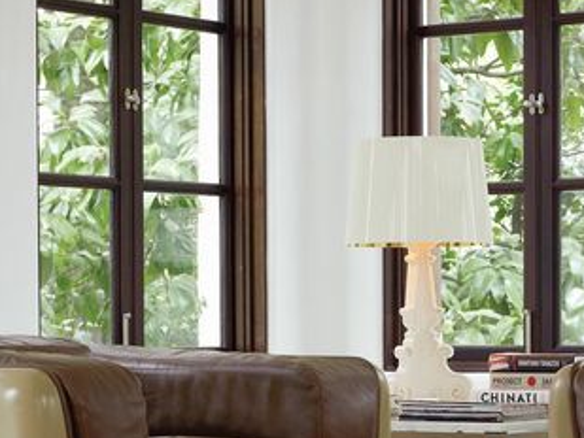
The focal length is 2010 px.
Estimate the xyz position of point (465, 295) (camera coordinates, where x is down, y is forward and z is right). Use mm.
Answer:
(254, 6671, 577)

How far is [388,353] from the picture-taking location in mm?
6704

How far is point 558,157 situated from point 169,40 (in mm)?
1312

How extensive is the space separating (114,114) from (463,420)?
5.73ft

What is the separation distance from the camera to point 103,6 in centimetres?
626

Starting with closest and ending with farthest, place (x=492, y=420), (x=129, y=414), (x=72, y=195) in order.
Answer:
(x=129, y=414) < (x=492, y=420) < (x=72, y=195)

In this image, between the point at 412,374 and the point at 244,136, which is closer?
the point at 412,374

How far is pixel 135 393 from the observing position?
12.5ft

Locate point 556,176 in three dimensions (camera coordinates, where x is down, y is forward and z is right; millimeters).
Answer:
(-137, 6483, 853)

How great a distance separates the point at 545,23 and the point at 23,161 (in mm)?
1801

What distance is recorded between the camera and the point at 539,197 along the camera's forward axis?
6506 millimetres

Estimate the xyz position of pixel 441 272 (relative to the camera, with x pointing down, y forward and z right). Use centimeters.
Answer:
(18, 672, 50)

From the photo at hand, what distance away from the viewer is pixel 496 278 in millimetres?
6611

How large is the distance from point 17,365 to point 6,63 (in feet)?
6.89

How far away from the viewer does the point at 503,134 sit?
21.7ft

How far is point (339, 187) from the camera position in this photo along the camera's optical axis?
6784 millimetres

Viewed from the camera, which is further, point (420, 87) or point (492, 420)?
point (420, 87)

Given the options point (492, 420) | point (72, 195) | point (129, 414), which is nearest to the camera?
point (129, 414)

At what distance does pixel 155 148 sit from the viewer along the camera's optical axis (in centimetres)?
647

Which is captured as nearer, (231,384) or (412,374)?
(231,384)

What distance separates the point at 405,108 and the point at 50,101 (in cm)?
130

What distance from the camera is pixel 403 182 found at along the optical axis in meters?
5.50

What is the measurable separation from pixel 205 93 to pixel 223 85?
0.08 metres
